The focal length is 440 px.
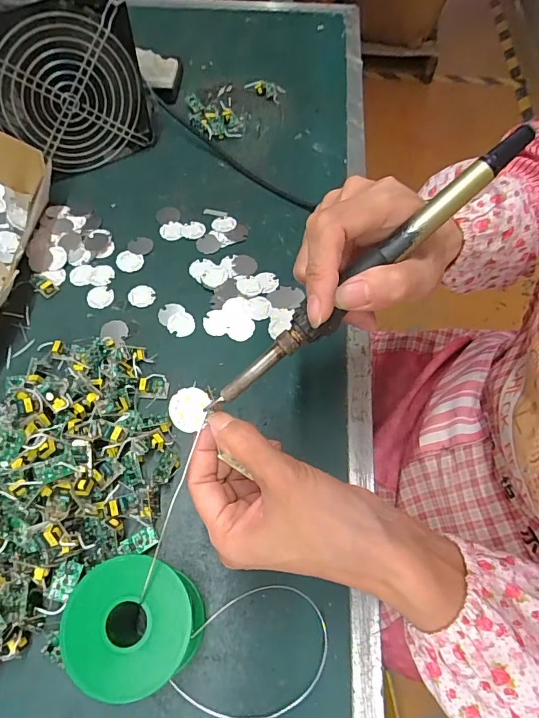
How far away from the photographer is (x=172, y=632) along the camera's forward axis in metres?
0.22

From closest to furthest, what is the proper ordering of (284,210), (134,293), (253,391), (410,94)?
1. (253,391)
2. (134,293)
3. (284,210)
4. (410,94)

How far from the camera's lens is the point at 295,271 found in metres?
0.26

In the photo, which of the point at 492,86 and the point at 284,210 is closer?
the point at 284,210

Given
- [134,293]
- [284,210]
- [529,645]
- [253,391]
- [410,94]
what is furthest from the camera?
[410,94]

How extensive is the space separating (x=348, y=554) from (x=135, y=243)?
1.175 ft

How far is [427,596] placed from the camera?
20.9cm

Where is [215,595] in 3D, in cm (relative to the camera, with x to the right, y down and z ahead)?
(-3.8, 16.5, 29.3)

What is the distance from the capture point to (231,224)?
0.46 metres

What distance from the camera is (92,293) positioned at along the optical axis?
41.0 cm

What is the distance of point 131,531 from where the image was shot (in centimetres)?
31.1

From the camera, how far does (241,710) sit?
0.853 feet

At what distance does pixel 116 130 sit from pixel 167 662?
0.49m

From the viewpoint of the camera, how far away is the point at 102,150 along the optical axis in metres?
0.48

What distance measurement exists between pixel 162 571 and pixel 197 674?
0.09m

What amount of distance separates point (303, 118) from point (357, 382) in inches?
13.92

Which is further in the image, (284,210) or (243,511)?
(284,210)

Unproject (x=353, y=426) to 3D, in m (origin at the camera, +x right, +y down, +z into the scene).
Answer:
(0.067, 0.055, 0.355)

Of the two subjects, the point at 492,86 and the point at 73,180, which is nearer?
the point at 73,180

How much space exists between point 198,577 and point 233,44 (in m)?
0.67

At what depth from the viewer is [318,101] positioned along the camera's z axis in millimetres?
564

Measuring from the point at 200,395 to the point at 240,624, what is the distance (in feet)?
0.54

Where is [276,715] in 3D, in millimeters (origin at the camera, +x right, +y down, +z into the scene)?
(4, 219, 256)
